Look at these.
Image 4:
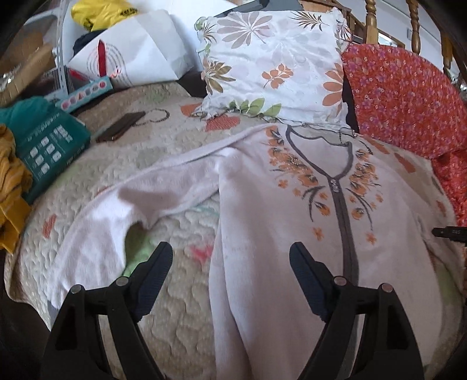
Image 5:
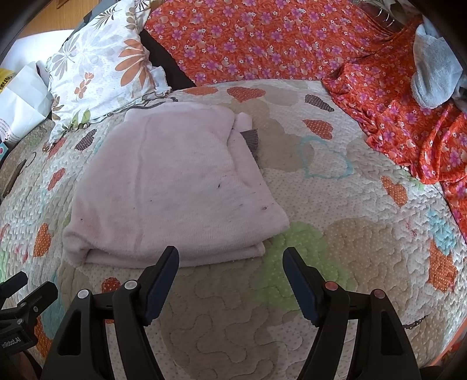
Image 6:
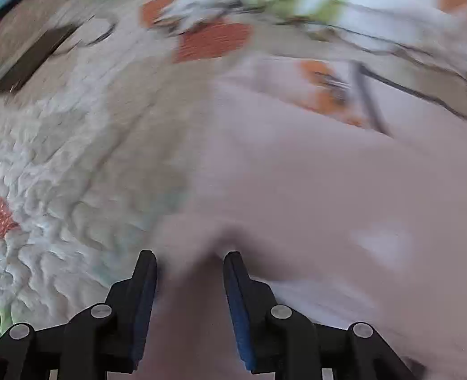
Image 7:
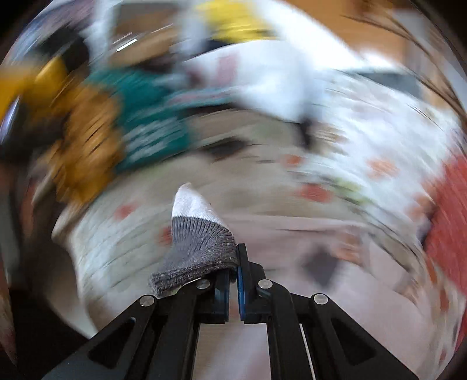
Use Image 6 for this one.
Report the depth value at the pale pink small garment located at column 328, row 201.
Looking through the camera, the pale pink small garment located at column 328, row 201 is about 6.9in away.
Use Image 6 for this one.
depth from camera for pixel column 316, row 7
The photo places pixel column 316, row 7 at a depth of 9.6in.
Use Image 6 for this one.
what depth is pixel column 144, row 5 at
Pixel column 144, row 5 appears at a camera distance of 13.3in.
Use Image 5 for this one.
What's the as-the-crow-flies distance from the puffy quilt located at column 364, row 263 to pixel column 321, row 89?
The distance separating the puffy quilt located at column 364, row 263 and pixel column 321, row 89 is roughly 20.2in.
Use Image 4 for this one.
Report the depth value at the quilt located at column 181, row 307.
The quilt located at column 181, row 307 is at a depth of 5.5in.
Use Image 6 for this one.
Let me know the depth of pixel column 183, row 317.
The z-distance from the camera to pixel column 183, row 317 is 5.8in.
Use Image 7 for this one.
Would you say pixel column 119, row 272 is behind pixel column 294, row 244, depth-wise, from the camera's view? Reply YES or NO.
NO
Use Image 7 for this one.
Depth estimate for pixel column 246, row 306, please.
Pixel column 246, row 306 is at a depth of 2.7in.
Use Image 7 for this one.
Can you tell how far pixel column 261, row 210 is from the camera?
The depth of pixel column 261, row 210 is 14.1in.
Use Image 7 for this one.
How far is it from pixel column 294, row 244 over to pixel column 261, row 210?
Pixel column 261, row 210 lies at a distance from pixel column 294, row 244 of about 3.7in.
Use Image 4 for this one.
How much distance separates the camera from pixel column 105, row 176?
In camera coordinates, pixel column 105, row 176 has a depth of 10.3in.
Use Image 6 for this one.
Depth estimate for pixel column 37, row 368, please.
The depth at pixel column 37, row 368 is 2.0in.
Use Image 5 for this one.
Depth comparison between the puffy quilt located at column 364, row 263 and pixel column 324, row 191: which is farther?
For the puffy quilt located at column 364, row 263 versus pixel column 324, row 191, the deeper object is pixel column 324, row 191.
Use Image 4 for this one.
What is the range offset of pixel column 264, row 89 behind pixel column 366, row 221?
Seen from the camera, pixel column 264, row 89 lies further off than pixel column 366, row 221 by about 7.6in.
